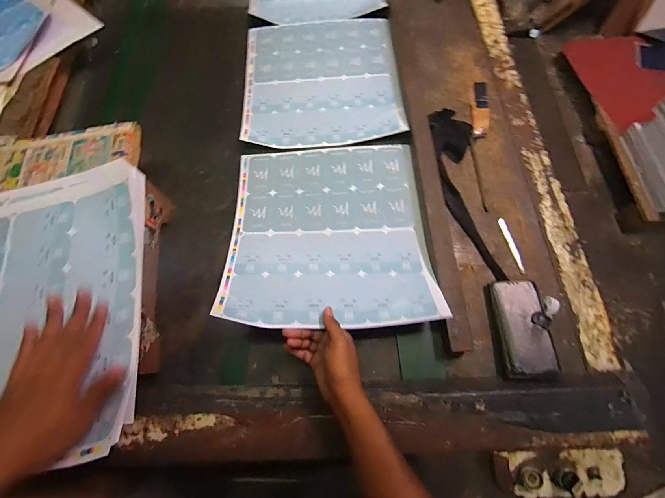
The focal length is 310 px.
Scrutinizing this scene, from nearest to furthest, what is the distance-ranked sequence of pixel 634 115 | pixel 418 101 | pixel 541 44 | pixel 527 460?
pixel 527 460 < pixel 418 101 < pixel 634 115 < pixel 541 44

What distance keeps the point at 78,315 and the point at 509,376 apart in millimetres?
588

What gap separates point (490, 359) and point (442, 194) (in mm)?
302

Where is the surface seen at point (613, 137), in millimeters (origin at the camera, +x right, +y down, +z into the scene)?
(1329, -529, 1472)

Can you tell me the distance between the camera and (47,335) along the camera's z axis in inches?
13.34

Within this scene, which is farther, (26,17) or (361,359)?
(26,17)

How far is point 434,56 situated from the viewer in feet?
2.47

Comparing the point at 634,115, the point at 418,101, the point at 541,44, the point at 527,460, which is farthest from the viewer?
the point at 541,44

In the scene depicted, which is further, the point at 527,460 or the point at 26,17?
the point at 26,17

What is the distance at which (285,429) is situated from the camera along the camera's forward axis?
1.529 ft

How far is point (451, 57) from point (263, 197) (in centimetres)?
56.8

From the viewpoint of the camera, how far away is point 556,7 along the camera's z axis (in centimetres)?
181.4

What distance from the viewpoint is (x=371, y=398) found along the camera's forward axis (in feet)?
1.58

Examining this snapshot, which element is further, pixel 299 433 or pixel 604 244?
pixel 604 244

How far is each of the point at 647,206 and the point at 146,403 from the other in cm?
190.9

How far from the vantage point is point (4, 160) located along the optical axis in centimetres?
55.6

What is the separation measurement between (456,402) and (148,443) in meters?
0.48

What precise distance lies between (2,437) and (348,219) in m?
0.52

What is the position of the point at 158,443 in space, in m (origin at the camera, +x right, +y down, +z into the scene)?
(-0.268, 0.299, 0.478)

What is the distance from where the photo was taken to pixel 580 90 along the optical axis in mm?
1687

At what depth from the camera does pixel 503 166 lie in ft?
2.11

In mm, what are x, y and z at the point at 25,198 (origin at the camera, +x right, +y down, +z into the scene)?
(-471, -77, 477)

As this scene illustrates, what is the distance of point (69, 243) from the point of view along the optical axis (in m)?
0.44
